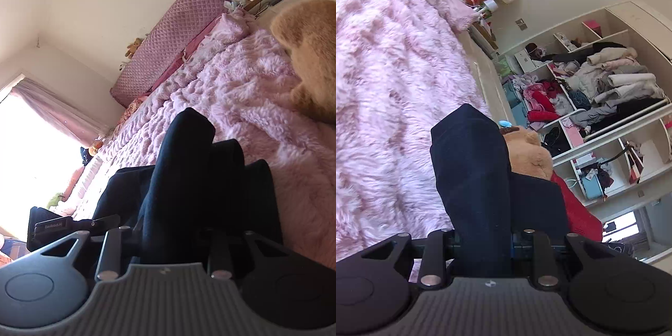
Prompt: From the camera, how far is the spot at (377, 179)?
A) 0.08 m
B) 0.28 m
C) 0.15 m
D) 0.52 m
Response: C)

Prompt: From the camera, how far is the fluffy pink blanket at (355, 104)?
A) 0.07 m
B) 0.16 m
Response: B)

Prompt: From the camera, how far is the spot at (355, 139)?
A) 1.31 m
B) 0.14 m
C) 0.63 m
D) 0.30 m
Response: B)

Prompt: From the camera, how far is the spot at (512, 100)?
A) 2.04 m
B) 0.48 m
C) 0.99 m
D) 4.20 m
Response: A)

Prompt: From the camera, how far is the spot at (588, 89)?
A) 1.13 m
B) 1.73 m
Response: B)

